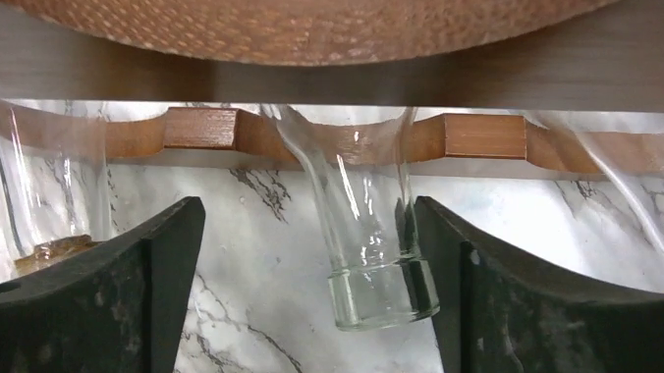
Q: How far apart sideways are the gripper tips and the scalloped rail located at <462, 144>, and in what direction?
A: 0.05 meters to the right, roughly.
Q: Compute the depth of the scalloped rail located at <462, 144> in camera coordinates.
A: The camera is 0.14 meters from the scalloped rail located at <462, 144>.
